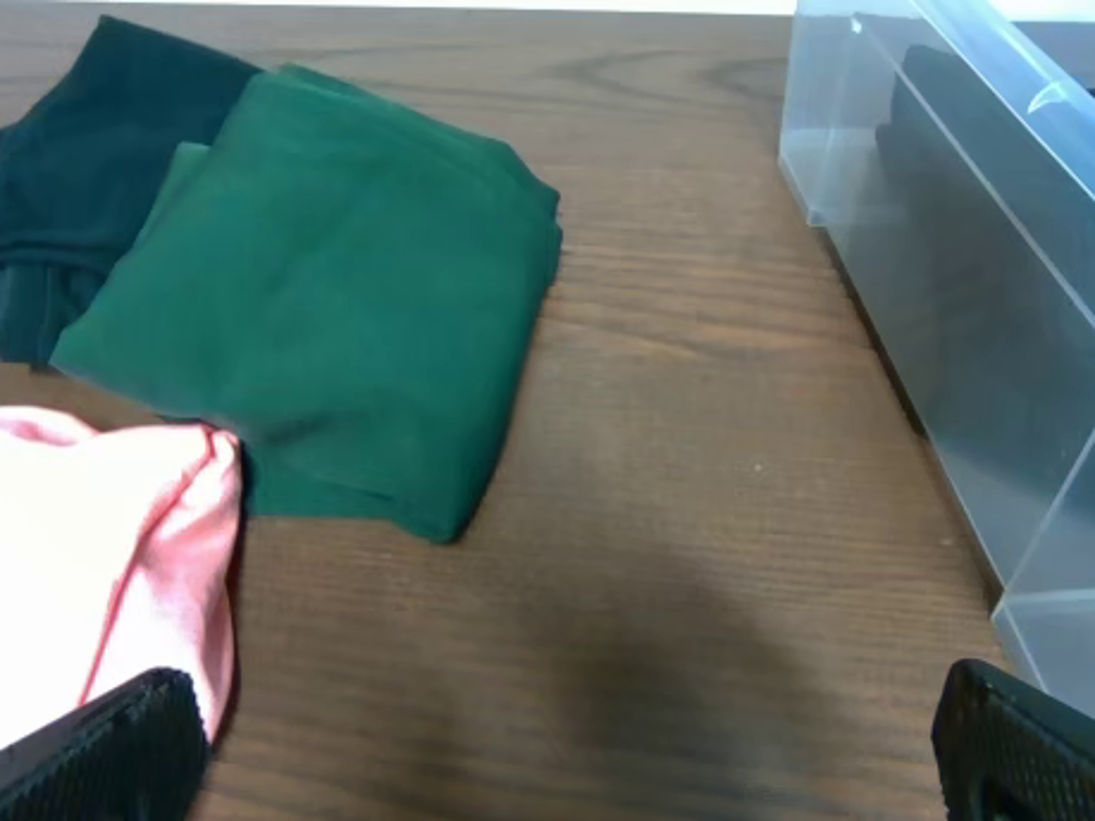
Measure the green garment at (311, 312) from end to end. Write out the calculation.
Physical span: about 14.7 cm
Edges: (248, 479), (390, 104)
Apparent span = sqrt((390 - 248)^2 + (479 - 104)^2) = 401 px
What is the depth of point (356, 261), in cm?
25.1
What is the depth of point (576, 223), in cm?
37.2
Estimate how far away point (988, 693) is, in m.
0.084
